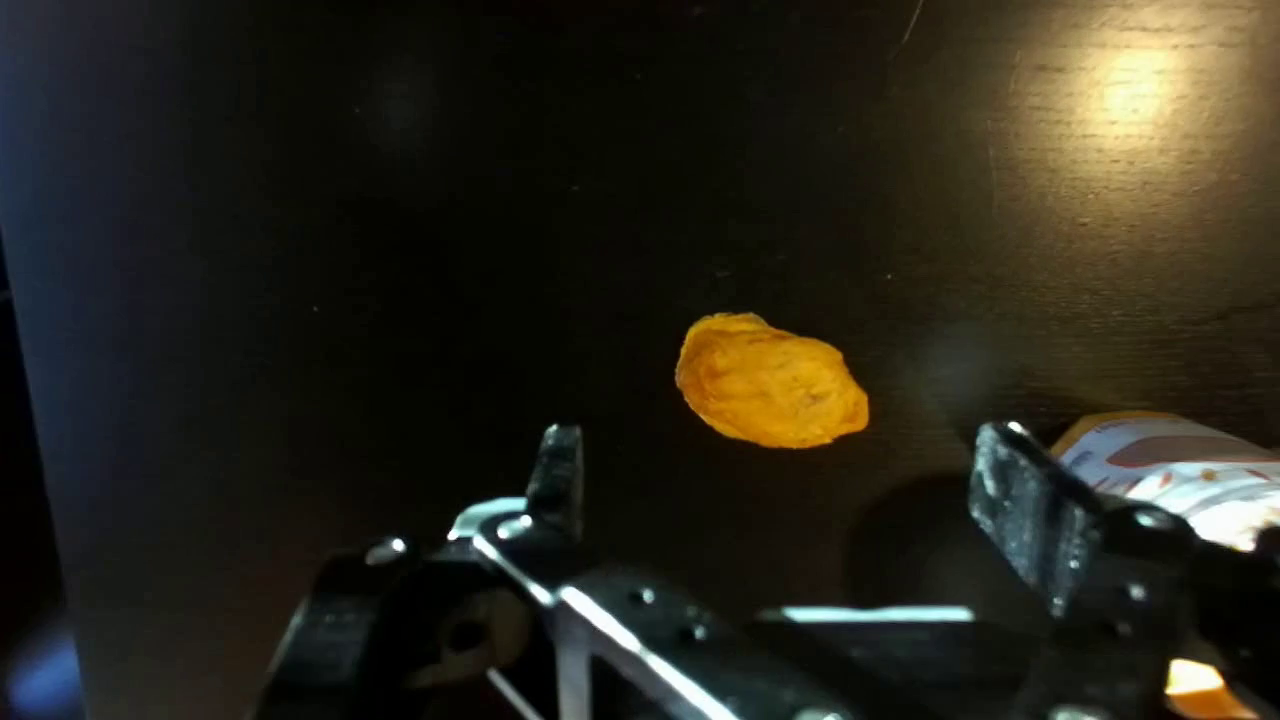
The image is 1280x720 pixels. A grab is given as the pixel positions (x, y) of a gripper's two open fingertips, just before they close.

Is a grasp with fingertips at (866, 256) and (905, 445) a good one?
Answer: No

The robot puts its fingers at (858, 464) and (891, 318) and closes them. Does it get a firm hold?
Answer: No

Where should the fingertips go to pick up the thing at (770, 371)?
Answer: [[760, 450], [781, 304]]

